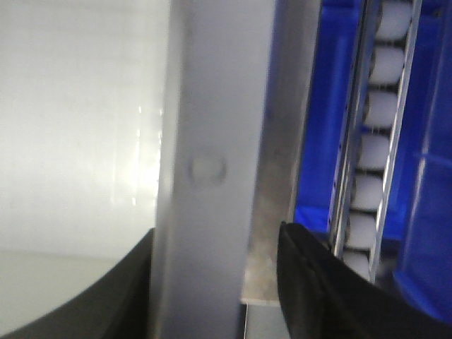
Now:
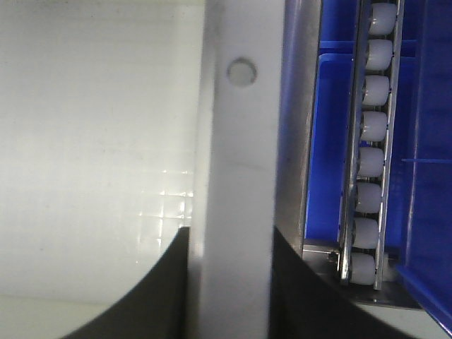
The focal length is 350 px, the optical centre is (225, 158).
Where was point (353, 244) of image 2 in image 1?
[346, 242]
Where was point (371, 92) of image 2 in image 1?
[379, 68]
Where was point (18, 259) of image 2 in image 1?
out of view
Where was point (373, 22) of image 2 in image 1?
out of view
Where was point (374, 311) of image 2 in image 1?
hidden
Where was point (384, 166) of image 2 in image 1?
[388, 158]
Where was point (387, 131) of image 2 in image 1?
[394, 115]
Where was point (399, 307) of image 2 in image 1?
hidden
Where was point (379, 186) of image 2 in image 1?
[380, 179]
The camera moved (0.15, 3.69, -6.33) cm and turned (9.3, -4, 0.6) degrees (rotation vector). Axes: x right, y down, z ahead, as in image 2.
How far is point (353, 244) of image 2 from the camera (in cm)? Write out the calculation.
Match in image 1: (346, 242)
Lens distortion: small
Without the rotation = (346, 242) rotated by (-9.3, 4, -0.6) degrees = (383, 307)
Disparity in y = 307 - 244 = 63 px
Pixels from centre = 307 - 158 = 149 px
Depth = (focal length * move down - pixels from centre * move ahead) / disparity = (350 * 3.69 - 149 * (-6.33)) / 63 = (1291.5 - (-943.17)) / 63 = 2234.67 / 63 = 35.5 cm
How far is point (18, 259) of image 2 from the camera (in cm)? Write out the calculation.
Match in image 1: out of view, so can't triangulate
Depth ~ 29.6 cm
